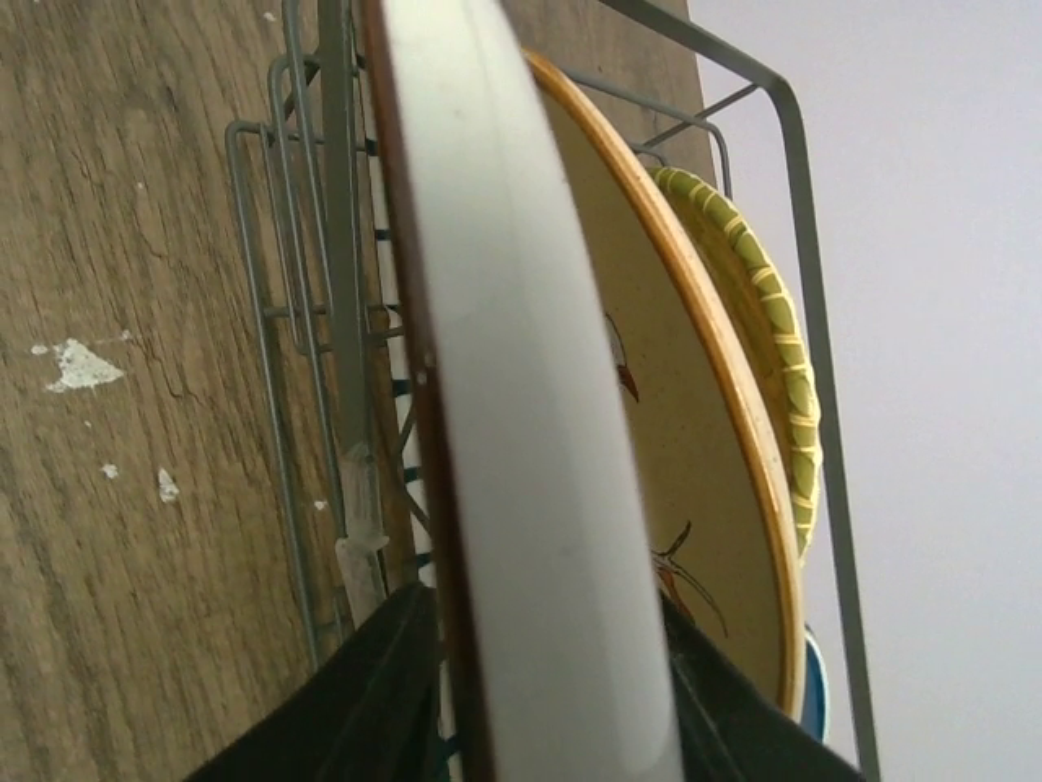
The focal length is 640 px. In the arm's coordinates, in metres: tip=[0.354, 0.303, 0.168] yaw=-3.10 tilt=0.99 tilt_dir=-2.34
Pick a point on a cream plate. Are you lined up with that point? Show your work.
Cream plate: at (682, 473)
Going straight down, the gripper lands at: (348, 589)
Error right in the image: about 0.026 m
Error up in the image: about 0.023 m
Image right, in the arm's axes = (cos(yaw), sin(yaw)) = (cos(-3.10), sin(-3.10)) = (-0.999, -0.042)
Image up, in the arm's axes = (-sin(yaw), cos(yaw)) = (0.042, -0.999)
Move = error right * image right + error up * image up = 0.026 * (-0.999, -0.042) + 0.023 * (0.042, -0.999) = (-0.025, -0.024) m
New position = tip + move = (0.354, 0.303) + (-0.025, -0.024) = (0.329, 0.279) m
Distance to move = sqrt((-0.025)^2 + (-0.024)^2) = 0.035 m
Lined up (within 0.02 m)? 0.035 >= 0.02, so no
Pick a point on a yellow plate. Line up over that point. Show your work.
Yellow plate: at (766, 341)
Going straight down, the gripper lands at: (348, 589)
Error right in the image: about 0.097 m
Error up in the image: about 0.061 m
Image right, in the arm's axes = (cos(yaw), sin(yaw)) = (cos(-3.10), sin(-3.10)) = (-0.999, -0.042)
Image up, in the arm's axes = (-sin(yaw), cos(yaw)) = (0.042, -0.999)
Move = error right * image right + error up * image up = 0.097 * (-0.999, -0.042) + 0.061 * (0.042, -0.999) = (-0.094, -0.065) m
New position = tip + move = (0.354, 0.303) + (-0.094, -0.065) = (0.260, 0.238) m
Distance to move = sqrt((-0.094)^2 + (-0.065)^2) = 0.114 m
Already lined up (within 0.02 m)? 0.114 >= 0.02, so no
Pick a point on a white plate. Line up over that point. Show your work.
White plate: at (529, 408)
Going straight down, the gripper lands at: (348, 589)
Error right in the image: about -0.033 m (as if seen from straight overhead; perspective puts the point's pixel right of the landing spot)
Error up in the image: about 0.025 m
Image right, in the arm's axes = (cos(yaw), sin(yaw)) = (cos(-3.10), sin(-3.10)) = (-0.999, -0.042)
Image up, in the arm's axes = (-sin(yaw), cos(yaw)) = (0.042, -0.999)
Move = error right * image right + error up * image up = -0.033 * (-0.999, -0.042) + 0.025 * (0.042, -0.999) = (0.034, -0.024) m
New position = tip + move = (0.354, 0.303) + (0.034, -0.024) = (0.388, 0.279) m
Distance to move = sqrt(0.034^2 + (-0.024)^2) = 0.042 m
Already lined up (within 0.02 m)? 0.042 >= 0.02, so no
